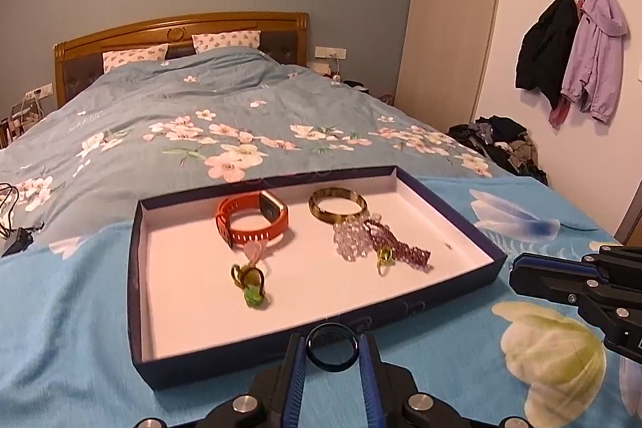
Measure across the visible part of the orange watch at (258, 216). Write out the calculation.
Actual size ≈ 6.6 cm
Opposite edges: (216, 224), (288, 211)
Apparent size = √((288 - 216)² + (224 - 211)²) = 73 px
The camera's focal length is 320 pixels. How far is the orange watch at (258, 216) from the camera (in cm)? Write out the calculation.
Distance = focal length × actual size / apparent size = 320 × 6.6 / 73 = 28.9 cm
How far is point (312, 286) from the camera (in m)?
0.247
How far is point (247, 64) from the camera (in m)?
1.498
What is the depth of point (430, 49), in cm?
193.8
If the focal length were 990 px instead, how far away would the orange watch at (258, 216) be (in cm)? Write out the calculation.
Distance = focal length × actual size / apparent size = 990 × 6.6 / 73 = 89.5 cm
